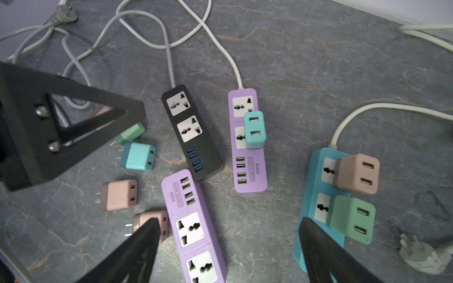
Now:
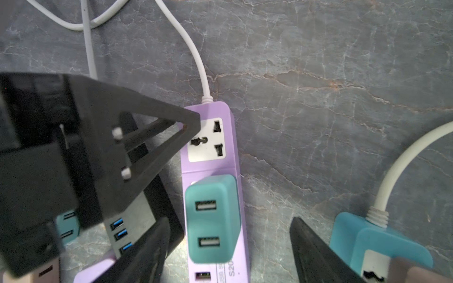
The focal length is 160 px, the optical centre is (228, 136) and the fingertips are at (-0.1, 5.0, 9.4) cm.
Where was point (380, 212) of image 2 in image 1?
[333, 145]
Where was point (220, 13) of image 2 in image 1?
[247, 47]
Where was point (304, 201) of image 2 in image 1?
[294, 145]
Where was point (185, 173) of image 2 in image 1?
[232, 122]
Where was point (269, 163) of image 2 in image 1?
[275, 125]
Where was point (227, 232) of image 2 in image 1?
[263, 129]
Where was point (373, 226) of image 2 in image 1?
[329, 149]
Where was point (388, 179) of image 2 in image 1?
[337, 132]
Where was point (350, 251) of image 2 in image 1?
[317, 160]
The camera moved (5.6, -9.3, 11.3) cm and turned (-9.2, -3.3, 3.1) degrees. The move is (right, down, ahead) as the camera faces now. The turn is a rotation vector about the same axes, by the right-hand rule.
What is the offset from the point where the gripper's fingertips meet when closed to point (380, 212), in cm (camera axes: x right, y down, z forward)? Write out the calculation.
Match in image 1: (333, 145)
Lens distortion: small
Corrected for the turn = (333, 145) rotated by (9.2, 3.3, -3.1) degrees = (347, 113)
Shift in y = 113 - 212 = -99 px
Pixels from centre = 113 - 136 = -23 px
Depth = (focal length × move down - pixels from centre × move ahead) / shift = (160 × (-9.3) - (-23) × 11.3) / (-99) = (-1488 - (-259.9)) / (-99) = -1228.1 / (-99) = 12.4 cm
Right of the camera ≈ 11.8 cm
Down from the camera ≈ 5.6 cm
From the fingertips = (right, down, depth) - fingertips = (11.8, 5.6, 12.4) - (-0.1, 5.0, 9.4) = (11.9, 0.6, 3.0) cm
Between the fingers? no
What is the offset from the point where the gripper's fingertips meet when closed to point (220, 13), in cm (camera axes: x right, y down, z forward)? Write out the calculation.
Match in image 1: (247, 47)
Lens distortion: small
Corrected for the turn = (247, 47) rotated by (9.2, 3.3, -3.1) degrees = (253, 7)
Shift in x = 253 - 220 = 33 px
Pixels from centre = 253 - 228 = 25 px
Depth = (focal length × move right - pixels from centre × move ahead) / shift = (160 × 5.6 - 25 × 11.3) / 33 = (896 - 282.5) / 33 = 613.5 / 33 = 18.6 cm
Right of the camera ≈ -0.9 cm
Down from the camera ≈ -13.4 cm
From the fingertips = (right, down, depth) - fingertips = (-0.9, -13.4, 18.6) - (-0.1, 5.0, 9.4) = (-0.8, -18.4, 9.2) cm
Between the fingers? no
